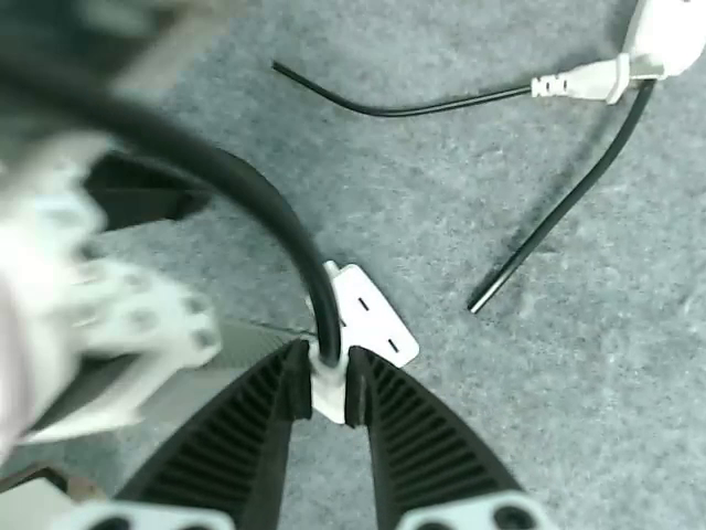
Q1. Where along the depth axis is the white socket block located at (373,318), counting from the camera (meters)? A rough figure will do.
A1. Around 0.21 meters.

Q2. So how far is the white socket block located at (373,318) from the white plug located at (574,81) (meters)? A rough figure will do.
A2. That's roughly 0.14 meters.

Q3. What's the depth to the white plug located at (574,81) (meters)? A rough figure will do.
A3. Maybe 0.22 meters.

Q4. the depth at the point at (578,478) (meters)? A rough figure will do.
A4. It's about 0.21 meters away.

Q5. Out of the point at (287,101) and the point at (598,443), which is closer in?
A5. Looks like the point at (598,443).

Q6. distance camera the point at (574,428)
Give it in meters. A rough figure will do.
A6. 0.21 meters, roughly.

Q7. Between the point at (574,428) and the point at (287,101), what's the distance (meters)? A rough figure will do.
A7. Around 0.20 meters.

